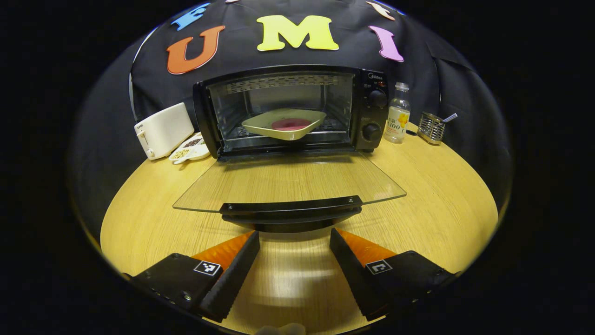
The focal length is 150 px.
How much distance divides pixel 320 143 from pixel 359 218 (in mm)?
163

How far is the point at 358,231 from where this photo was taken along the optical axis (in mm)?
156

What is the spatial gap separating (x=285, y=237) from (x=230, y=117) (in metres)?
0.295

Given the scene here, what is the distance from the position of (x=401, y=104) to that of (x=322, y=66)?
0.236m

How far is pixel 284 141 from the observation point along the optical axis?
26.4 cm

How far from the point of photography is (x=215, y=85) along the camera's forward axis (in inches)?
7.15

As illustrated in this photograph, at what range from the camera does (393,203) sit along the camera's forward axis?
0.597 ft

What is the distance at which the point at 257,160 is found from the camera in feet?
0.954

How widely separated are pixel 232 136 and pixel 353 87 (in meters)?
0.255

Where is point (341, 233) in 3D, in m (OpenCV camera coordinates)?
(0.045, 0.070, 0.130)

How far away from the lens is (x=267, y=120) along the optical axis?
0.301 m

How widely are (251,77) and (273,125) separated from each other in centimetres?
11.9

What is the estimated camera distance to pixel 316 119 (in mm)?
287

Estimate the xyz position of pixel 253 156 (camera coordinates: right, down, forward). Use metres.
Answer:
(-0.081, -0.032, 0.267)

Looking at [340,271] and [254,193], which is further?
[254,193]

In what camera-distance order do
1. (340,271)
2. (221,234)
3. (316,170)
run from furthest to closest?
(316,170)
(221,234)
(340,271)

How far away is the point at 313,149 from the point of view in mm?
263

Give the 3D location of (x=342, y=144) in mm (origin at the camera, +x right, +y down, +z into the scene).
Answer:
(87, -56, 263)

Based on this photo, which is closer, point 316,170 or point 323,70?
point 323,70

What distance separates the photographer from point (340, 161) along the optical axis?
0.275 metres

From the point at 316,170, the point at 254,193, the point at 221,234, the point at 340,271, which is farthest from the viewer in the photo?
the point at 316,170

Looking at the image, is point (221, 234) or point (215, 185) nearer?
point (221, 234)
